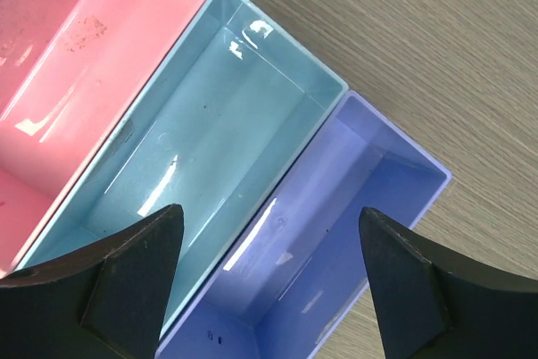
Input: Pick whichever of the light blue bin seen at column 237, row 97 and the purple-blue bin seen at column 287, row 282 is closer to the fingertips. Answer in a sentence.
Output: Of the purple-blue bin seen at column 287, row 282 and the light blue bin seen at column 237, row 97, the fingertips are closer to the light blue bin.
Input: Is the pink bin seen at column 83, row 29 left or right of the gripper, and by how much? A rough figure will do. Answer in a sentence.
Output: The side-to-side move that centers the gripper on the pink bin seen at column 83, row 29 is 11 cm left.
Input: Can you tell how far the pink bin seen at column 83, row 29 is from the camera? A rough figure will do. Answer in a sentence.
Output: The distance between the lens and the pink bin seen at column 83, row 29 is 20 cm.
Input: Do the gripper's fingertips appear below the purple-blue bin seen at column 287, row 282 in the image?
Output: No.
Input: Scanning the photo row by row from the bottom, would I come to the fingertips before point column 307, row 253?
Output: No.
